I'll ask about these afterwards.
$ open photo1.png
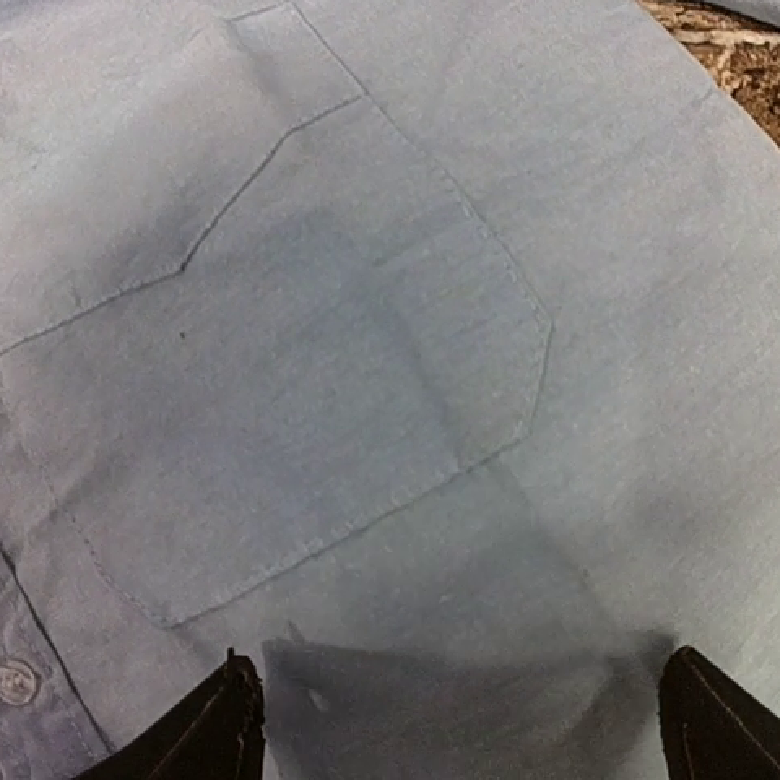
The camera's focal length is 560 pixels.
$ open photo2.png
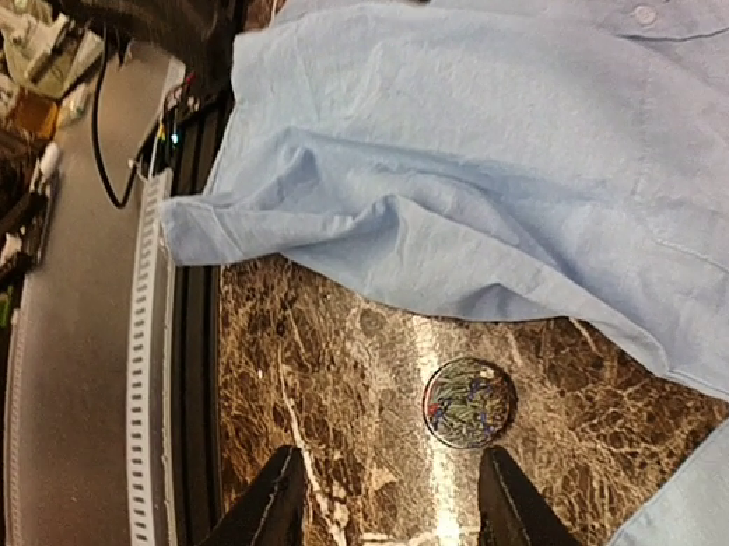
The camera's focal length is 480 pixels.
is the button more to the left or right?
right
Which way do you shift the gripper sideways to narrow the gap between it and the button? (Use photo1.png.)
left
